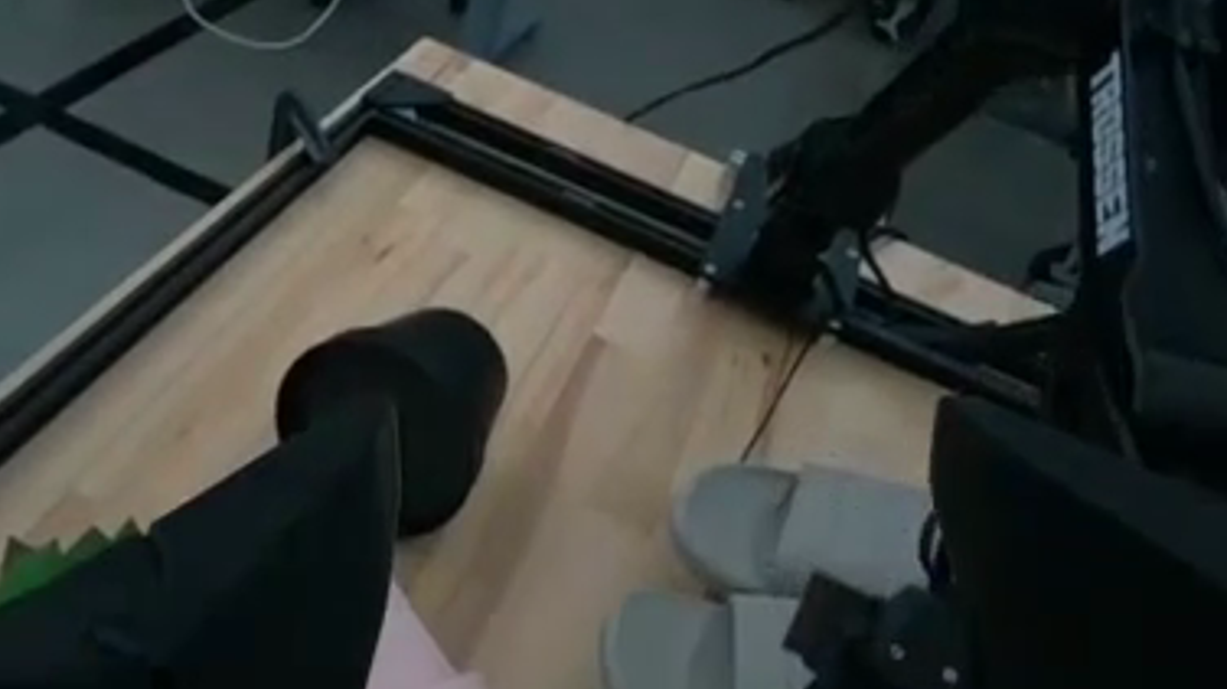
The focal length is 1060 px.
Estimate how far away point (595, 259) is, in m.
0.870
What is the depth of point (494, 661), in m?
0.569
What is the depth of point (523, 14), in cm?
306.0
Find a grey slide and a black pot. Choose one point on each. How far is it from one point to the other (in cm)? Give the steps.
Grey slide: pixel (703, 671), depth ≈ 50.3 cm
Black pot: pixel (419, 360), depth ≈ 55.9 cm
Offset in the image plane ≈ 20.3 cm
Depth offset = 55.9 - 50.3 = 5.6 cm
Distance = √(offset in the image plane² + depth offset²) = √(20.3² + 5.6²) = 21.1 cm
